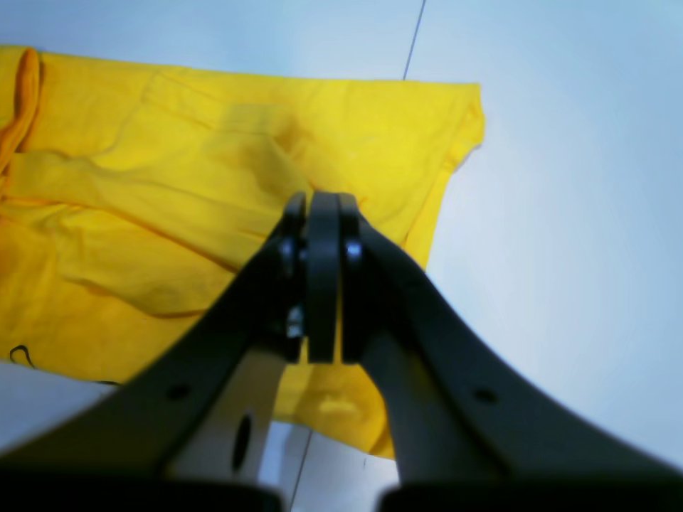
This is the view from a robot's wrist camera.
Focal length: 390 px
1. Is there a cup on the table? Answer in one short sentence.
No, there is no cup on the table.
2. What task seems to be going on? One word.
Folding
3. The spot at (18, 73) is how far from the camera? Roughly is fine.
About 29cm
4. Which one is closer up, the t-shirt seen at (159, 177) or the spot at (440, 436)?
The spot at (440, 436)
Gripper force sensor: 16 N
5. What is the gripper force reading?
16 N
6. Do you think the spot at (413, 396) or the spot at (578, 79) is closer to the camera?
The spot at (413, 396)
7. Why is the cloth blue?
It's not blue; it's yellow.
